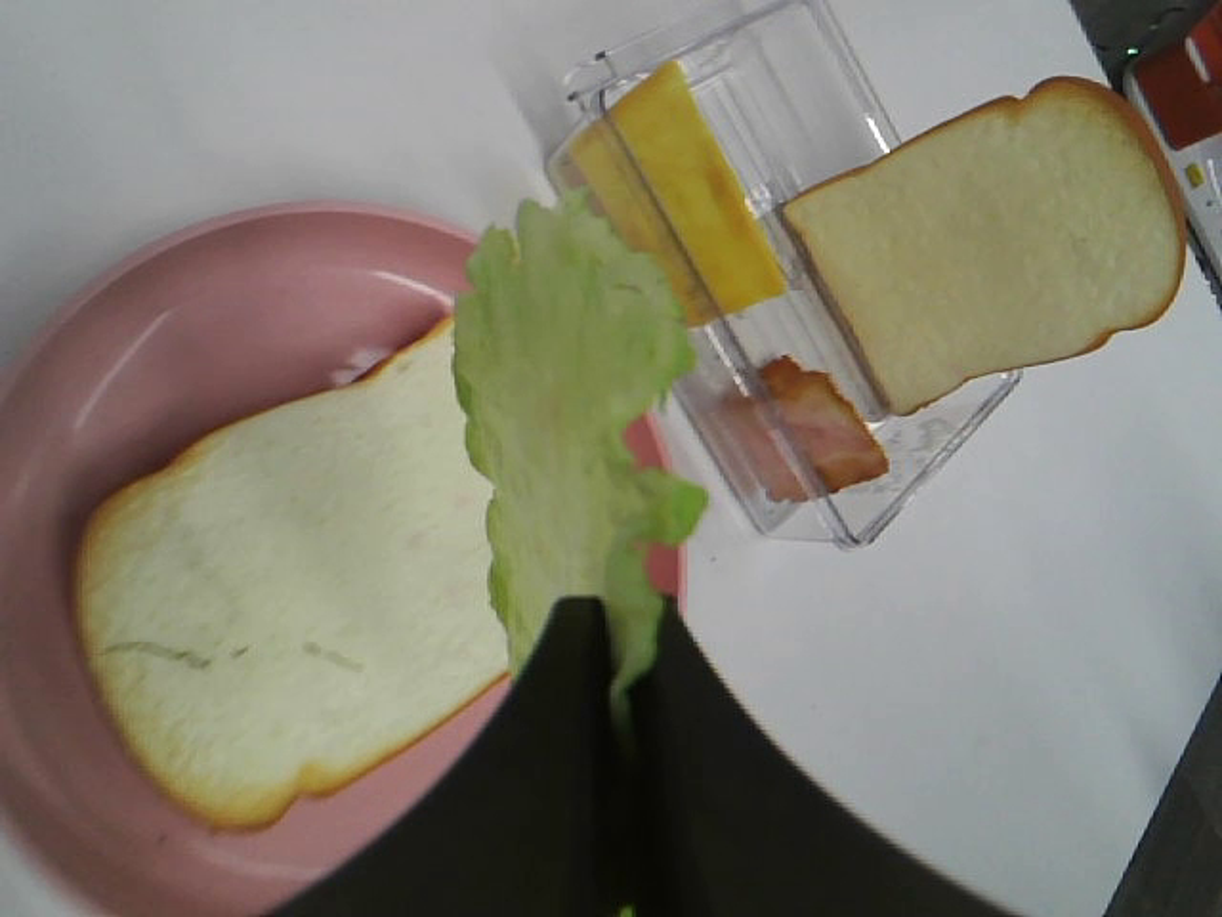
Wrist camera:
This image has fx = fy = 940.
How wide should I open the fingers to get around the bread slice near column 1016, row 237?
133 millimeters.
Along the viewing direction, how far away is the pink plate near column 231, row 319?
279 millimeters.
